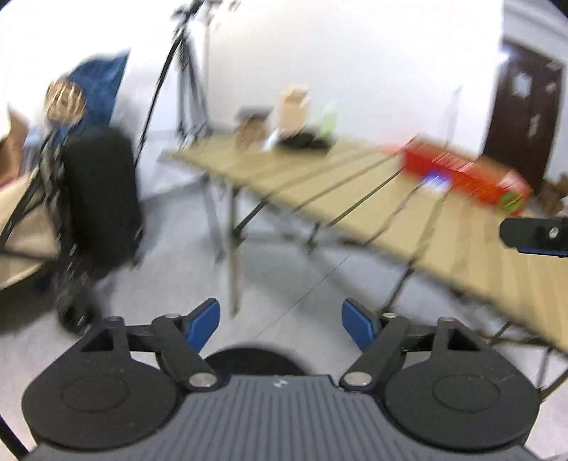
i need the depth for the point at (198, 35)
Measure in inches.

40.8 inches

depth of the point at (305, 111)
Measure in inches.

29.5 inches

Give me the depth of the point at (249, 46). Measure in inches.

82.5 inches

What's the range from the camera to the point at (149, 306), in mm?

800 millimetres

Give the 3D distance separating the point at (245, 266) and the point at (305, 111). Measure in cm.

60.2 centimetres

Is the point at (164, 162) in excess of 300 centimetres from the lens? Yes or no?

No

